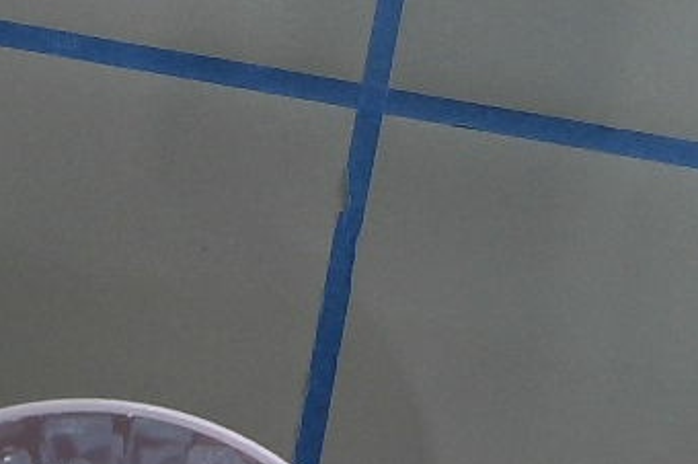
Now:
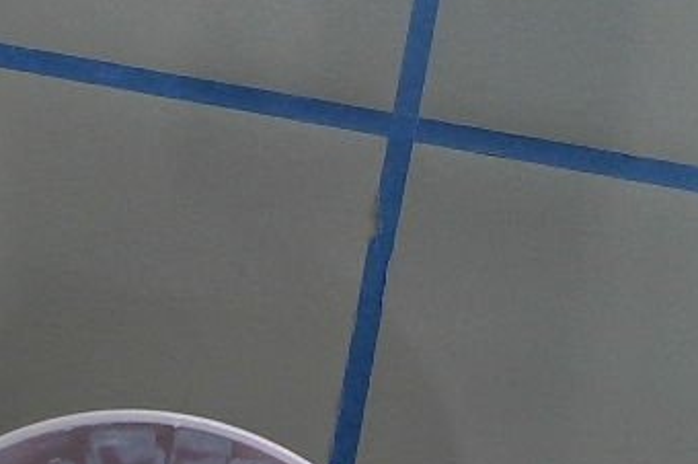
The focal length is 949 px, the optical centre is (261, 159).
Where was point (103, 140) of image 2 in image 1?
[59, 113]
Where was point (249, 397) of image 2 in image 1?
[213, 379]
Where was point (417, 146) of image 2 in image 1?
[387, 118]
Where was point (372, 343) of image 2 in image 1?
[340, 323]
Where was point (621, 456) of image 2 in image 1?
[595, 437]
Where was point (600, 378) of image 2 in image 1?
[574, 357]
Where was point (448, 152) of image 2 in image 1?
[419, 125]
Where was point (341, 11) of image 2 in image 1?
out of view
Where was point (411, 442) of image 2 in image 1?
[380, 424]
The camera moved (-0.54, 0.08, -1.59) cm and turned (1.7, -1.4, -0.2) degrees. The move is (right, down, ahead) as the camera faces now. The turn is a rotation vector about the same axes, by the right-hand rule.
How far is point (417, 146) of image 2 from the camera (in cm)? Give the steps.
Same point in image 1: (387, 118)
Lens distortion: small
Without the rotation = (387, 118) rotated by (-1.7, 1.4, 0.2) degrees = (411, 147)
Shift in x = 411 − 417 = -6 px, too small to triangulate
Estimated depth ≈ 37.9 cm
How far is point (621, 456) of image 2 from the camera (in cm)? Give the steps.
Same point in image 1: (595, 437)
Lens distortion: small
Without the rotation = (595, 437) rotated by (-1.7, 1.4, 0.2) degrees = (623, 472)
Shift in y = 472 − 456 = 16 px
Pixels from centre = 472 − 159 = 313 px
Depth = (focal length × move down − pixels from centre × move ahead) ÷ shift = (949 × 0.08 − 313 × (-1.59)) ÷ 16 = (75.92 − (-497.67)) ÷ 16 = 573.59 ÷ 16 = 35.8 cm
